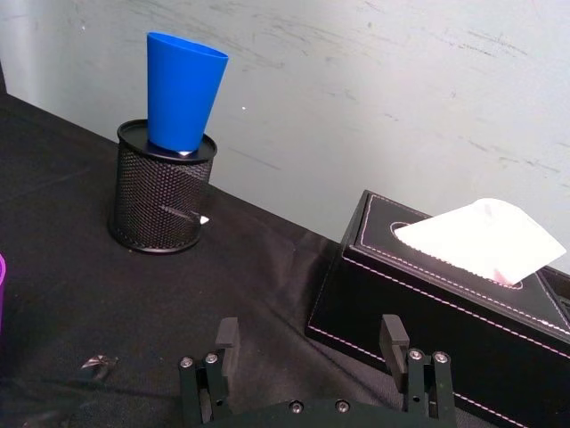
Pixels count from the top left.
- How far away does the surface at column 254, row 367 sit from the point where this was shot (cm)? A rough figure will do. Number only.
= 25
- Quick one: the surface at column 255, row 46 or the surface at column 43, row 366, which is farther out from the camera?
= surface at column 255, row 46
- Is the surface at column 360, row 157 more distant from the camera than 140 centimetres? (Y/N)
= N
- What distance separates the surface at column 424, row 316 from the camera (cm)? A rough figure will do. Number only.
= 25
